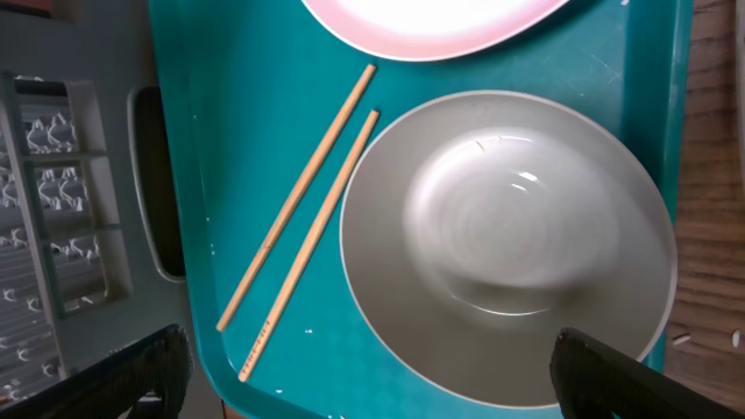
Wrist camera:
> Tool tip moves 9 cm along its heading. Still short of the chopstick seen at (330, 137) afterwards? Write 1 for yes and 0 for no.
1
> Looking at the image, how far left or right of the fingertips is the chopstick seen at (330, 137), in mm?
It comes to 24 mm to the left.
